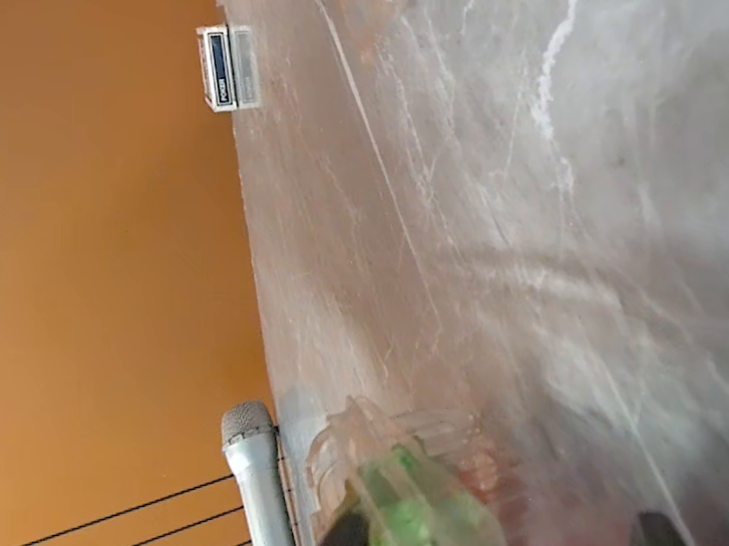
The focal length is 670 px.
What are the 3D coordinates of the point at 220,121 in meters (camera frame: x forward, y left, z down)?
(0.706, 0.138, -0.145)

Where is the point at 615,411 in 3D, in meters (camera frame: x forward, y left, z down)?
(0.115, -0.044, 0.022)

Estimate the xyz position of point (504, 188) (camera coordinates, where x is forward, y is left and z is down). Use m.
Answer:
(0.140, -0.030, -0.017)

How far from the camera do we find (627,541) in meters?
0.119

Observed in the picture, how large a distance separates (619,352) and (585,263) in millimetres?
15

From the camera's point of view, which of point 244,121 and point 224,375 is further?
point 224,375

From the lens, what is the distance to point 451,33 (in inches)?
5.93

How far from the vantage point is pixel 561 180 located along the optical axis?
11.7 centimetres

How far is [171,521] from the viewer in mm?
761

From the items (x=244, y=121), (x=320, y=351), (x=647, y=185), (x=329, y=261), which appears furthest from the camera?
(x=244, y=121)

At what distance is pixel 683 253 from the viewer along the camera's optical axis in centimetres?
8.9

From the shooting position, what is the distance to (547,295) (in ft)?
0.429

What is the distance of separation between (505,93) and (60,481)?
702mm

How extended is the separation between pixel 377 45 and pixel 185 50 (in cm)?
53.2

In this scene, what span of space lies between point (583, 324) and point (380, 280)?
0.444 ft

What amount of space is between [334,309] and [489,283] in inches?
7.42

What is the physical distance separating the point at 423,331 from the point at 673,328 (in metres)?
0.120

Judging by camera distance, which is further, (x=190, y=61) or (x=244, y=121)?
(x=190, y=61)

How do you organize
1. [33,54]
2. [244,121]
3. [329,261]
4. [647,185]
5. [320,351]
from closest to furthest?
[647,185] → [329,261] → [320,351] → [244,121] → [33,54]

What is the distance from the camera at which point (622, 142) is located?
9.7cm

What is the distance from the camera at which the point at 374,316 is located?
268mm

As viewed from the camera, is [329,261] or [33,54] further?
[33,54]

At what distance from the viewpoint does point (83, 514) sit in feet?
2.436
